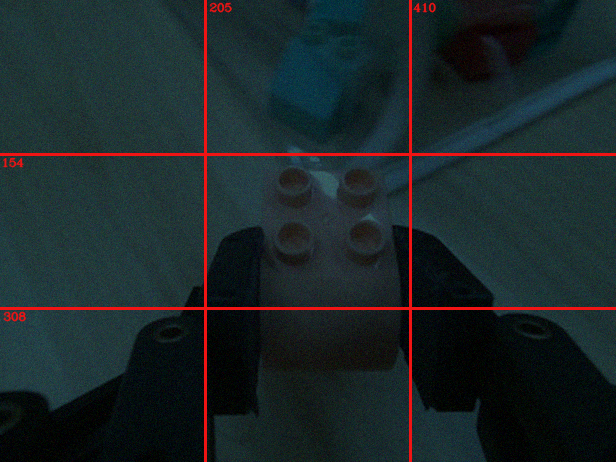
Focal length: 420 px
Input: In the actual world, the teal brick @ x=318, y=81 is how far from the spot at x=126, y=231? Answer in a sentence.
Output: The Euclidean distance from the teal brick @ x=318, y=81 to the spot at x=126, y=231 measures 9.7 centimeters.
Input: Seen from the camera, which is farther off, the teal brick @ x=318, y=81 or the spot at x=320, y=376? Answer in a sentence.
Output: Of the teal brick @ x=318, y=81 and the spot at x=320, y=376, the camera is farther from the teal brick @ x=318, y=81.
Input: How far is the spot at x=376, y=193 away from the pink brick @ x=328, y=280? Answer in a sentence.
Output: The segment joining the spot at x=376, y=193 and the pink brick @ x=328, y=280 has a length of 2.3 centimeters.
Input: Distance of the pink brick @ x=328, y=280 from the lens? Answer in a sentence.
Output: In this image, the depth of the pink brick @ x=328, y=280 is roughly 8.1 centimeters.
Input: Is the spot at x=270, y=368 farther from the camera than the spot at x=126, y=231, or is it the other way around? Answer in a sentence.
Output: From the camera's viewpoint, the farther of the spot at x=270, y=368 and the spot at x=126, y=231 is the spot at x=126, y=231.
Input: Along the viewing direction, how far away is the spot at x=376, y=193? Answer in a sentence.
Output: The range from the camera to the spot at x=376, y=193 is 9.2 centimeters.
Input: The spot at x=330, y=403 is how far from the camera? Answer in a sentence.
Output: The depth at the spot at x=330, y=403 is 12.6 centimeters.
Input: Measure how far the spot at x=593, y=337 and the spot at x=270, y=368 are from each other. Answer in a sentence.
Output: Measured point to point, the spot at x=593, y=337 and the spot at x=270, y=368 are 11.7 centimeters apart.
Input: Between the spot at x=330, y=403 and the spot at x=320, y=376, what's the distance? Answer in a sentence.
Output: The distance of the spot at x=330, y=403 from the spot at x=320, y=376 is about 0.8 centimeters.
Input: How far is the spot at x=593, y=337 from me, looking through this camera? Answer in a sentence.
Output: From the lens, the spot at x=593, y=337 is about 14.2 centimeters away.
